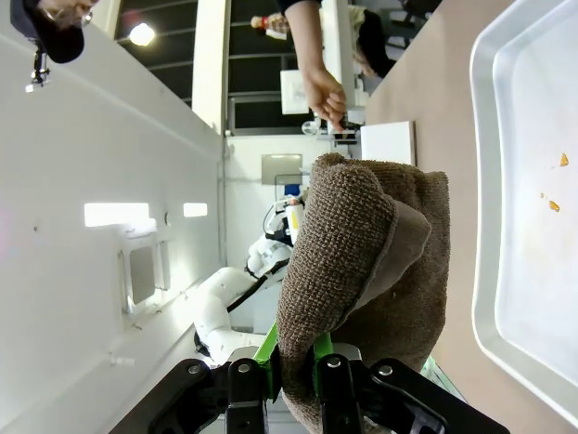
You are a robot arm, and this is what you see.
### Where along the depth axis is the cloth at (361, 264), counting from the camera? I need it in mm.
That's 116 millimeters.

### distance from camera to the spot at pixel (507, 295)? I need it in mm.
Somewhere near 317 millimeters.

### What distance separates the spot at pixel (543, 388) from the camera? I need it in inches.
8.2 inches from the camera.

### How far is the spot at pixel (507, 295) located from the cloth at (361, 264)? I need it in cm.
It comes to 30.6 centimeters.

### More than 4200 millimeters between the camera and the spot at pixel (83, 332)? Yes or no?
no

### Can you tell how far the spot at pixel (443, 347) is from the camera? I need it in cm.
Around 49.5 centimeters.

